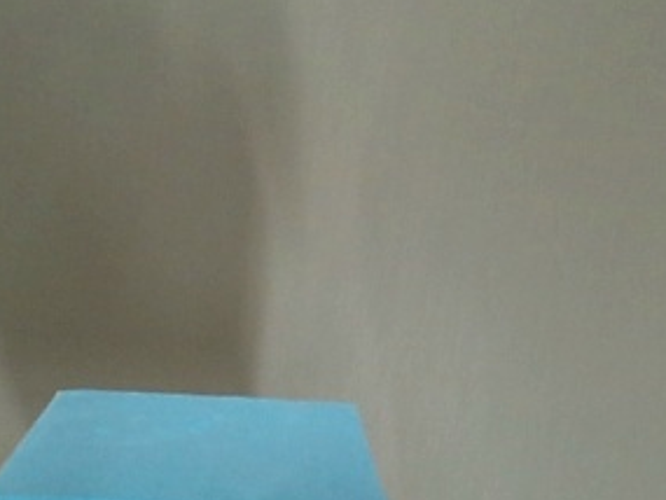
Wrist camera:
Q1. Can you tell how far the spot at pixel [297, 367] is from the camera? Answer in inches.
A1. about 9.5 in

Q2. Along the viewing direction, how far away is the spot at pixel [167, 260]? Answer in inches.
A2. about 9.0 in

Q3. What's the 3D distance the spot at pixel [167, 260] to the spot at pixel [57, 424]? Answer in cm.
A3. about 8.6 cm

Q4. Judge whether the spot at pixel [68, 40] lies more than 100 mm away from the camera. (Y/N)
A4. Y

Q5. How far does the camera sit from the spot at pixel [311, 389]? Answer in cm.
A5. about 24.2 cm

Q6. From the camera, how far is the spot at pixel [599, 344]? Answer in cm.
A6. about 25.1 cm

